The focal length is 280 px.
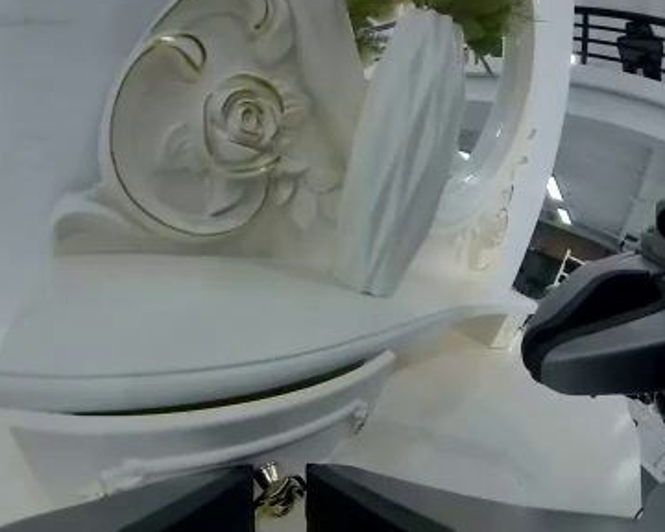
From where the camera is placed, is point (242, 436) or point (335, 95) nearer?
point (242, 436)

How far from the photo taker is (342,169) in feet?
0.83

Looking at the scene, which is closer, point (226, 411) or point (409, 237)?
point (226, 411)

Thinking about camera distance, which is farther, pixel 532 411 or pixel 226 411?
pixel 532 411

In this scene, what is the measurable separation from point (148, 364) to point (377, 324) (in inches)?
4.81

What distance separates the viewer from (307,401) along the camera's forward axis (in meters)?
0.11

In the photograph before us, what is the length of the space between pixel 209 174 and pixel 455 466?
283 millimetres

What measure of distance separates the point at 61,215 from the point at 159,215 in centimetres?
6.4

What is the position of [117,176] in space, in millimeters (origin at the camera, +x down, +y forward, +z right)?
(-61, 140, -125)

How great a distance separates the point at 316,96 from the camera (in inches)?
8.42

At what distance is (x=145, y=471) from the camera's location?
0.07m

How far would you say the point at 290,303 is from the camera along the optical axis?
6.05 inches

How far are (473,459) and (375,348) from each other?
0.518 feet

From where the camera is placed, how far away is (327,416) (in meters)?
0.11

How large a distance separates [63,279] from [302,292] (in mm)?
139

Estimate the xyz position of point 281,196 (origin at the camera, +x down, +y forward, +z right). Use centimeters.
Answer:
(-5.7, 22.8, -4.0)

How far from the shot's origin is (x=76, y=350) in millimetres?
67

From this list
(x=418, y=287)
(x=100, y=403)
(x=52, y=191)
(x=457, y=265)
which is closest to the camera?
(x=100, y=403)

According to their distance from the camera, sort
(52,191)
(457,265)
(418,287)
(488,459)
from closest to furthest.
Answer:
(52,191)
(488,459)
(418,287)
(457,265)

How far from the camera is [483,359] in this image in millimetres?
398

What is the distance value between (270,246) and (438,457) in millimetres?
222

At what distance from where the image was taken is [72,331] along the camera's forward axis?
0.07 m

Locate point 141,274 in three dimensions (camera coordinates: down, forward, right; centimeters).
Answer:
(0.1, 13.7, -10.8)
